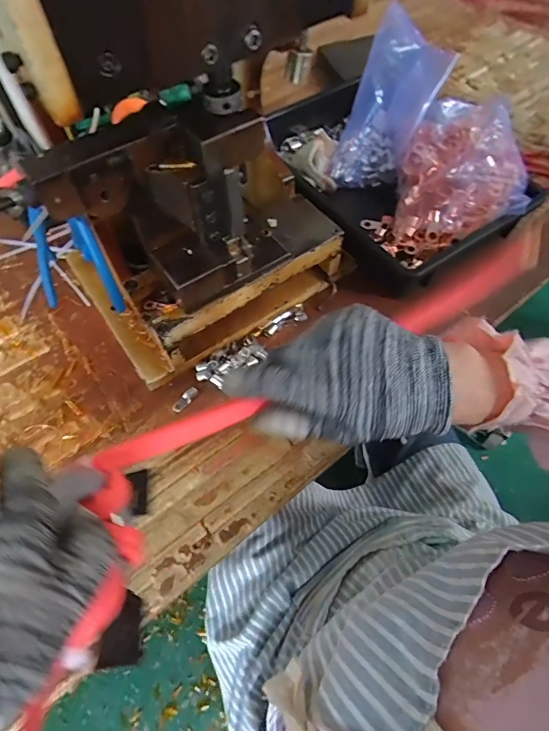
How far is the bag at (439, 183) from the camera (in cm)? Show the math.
Edges: (368, 228), (519, 148)
Physical size ≈ 22.7 cm
Size in pixels = √((519 - 368)² + (228 - 148)²) = 171 px
Focal length ≈ 420 px
Depth = focal length × physical size / size in pixels = 420 × 22.7 / 171 = 55.8 cm
